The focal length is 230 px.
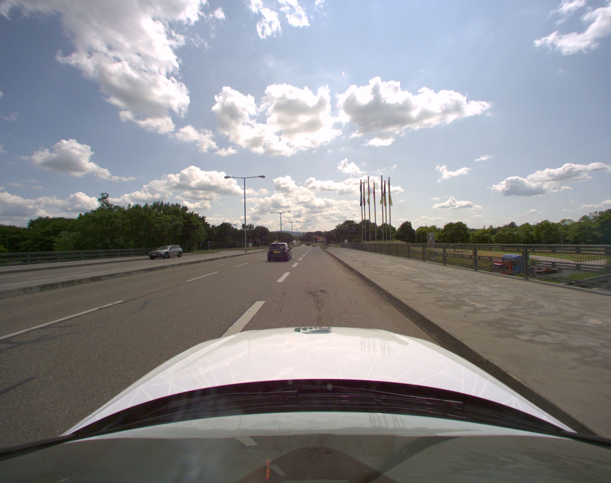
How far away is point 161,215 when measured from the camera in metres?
38.8

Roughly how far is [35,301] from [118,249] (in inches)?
1160

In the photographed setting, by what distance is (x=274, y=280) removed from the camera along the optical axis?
9002mm

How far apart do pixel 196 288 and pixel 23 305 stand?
3.70 metres

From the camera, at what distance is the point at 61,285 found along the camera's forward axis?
776 centimetres

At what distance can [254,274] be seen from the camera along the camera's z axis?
1047 centimetres

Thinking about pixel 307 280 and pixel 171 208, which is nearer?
pixel 307 280

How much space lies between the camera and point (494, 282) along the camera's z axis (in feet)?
21.0

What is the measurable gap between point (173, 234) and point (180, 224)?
4.64 metres

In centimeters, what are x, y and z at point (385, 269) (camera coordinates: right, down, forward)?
(333, 128, 1014)

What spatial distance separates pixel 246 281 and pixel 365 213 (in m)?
66.8

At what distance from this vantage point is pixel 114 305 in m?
5.42

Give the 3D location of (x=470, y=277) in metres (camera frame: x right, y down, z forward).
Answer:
(5.15, 1.19, 7.34)

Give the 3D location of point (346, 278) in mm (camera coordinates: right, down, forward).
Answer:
(1482, 1534, 9223)

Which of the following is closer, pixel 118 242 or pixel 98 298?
pixel 98 298

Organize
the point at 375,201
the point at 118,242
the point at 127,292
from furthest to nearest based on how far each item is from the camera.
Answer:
the point at 375,201 > the point at 118,242 > the point at 127,292

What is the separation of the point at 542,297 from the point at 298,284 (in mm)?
6306

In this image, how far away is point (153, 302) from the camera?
5.75 metres

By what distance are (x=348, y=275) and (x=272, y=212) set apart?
184ft

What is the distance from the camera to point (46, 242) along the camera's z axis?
5592 cm

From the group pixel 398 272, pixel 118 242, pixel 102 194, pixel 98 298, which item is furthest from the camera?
pixel 102 194

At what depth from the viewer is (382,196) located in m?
64.4

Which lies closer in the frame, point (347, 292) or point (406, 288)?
point (406, 288)
